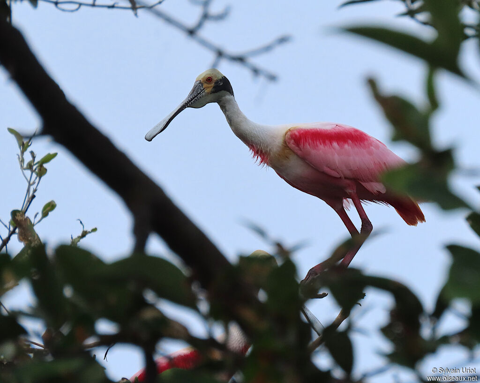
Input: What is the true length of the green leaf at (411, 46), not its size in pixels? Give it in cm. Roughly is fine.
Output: Roughly 10 cm.
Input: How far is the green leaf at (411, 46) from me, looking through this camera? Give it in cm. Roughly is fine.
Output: The camera is 78 cm from the green leaf at (411, 46).
